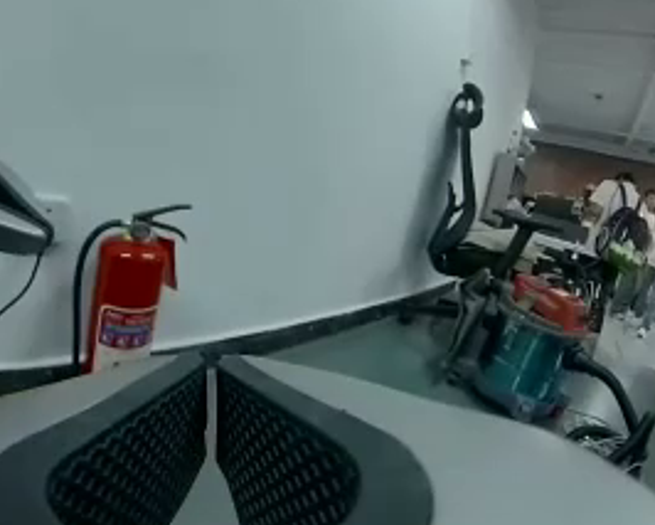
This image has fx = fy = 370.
Tell me the distance from the viewpoint to the point at column 498, row 405. (in m) Roughly is fine. Number only.
1.3

how far away is the point at column 30, row 89 from the camera in this shot
(in m) Roughly is fine. Number only.
0.4

Check which of the point at column 491, row 60 and the point at column 151, row 183 is farther from the camera.
point at column 491, row 60

Roughly how far is the point at column 341, row 50 from the point at column 488, row 171 in the actual scene? (in m) Roughly is fine. Number only.
2.0

how much behind the point at column 341, row 50 is the point at column 488, row 171
(in m) Roughly is fine. Number only.
1.6

Find the distance between the point at column 510, row 203 and the camera. (in m) Roughly is fine. Number only.
2.8

